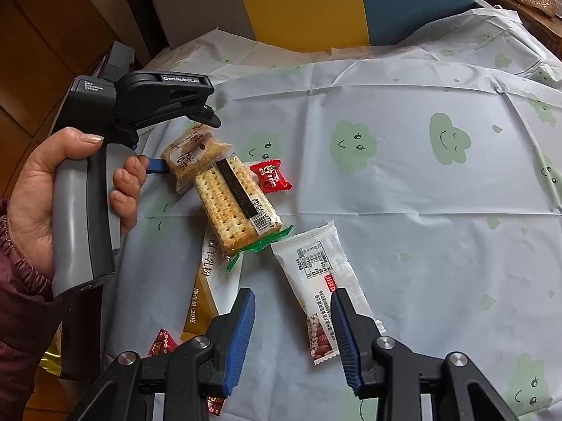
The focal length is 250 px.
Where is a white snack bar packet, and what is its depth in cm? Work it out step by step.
Position in the image: (322, 282)
Endpoints: (298, 302), (358, 280)
Size in the image = √((358 − 298)² + (302 − 280)²) = 64 px
True size ≈ 4.2 cm
Distance = focal length × true size / size in the image = 250 × 4.2 / 64 = 16.4 cm
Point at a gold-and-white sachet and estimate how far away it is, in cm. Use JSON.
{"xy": [208, 290], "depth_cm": 18.0}
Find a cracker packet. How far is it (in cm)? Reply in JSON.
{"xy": [237, 204], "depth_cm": 19.3}
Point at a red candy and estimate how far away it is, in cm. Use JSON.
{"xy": [271, 178], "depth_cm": 21.1}
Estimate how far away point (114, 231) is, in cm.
11.7
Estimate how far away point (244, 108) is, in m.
0.283
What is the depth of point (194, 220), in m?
0.230
